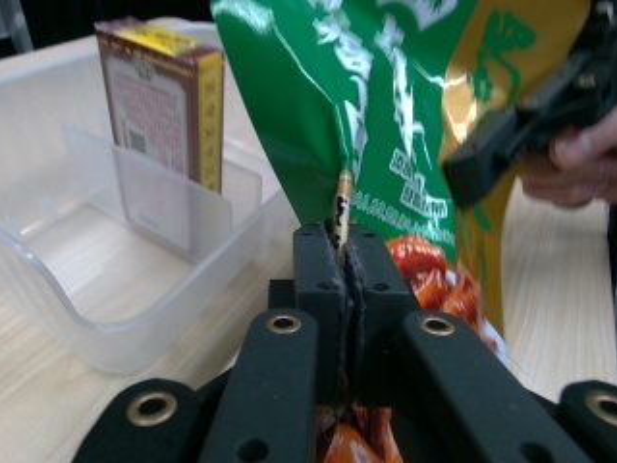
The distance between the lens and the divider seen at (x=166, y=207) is 23.3 cm.
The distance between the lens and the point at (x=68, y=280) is 23.3 cm.
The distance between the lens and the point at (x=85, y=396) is 18.9 cm.
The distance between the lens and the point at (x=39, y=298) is 16.0 cm.
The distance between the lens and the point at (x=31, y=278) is 14.8 cm.
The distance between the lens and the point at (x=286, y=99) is 10.5 cm.
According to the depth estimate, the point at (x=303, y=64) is 10.1 cm from the camera.
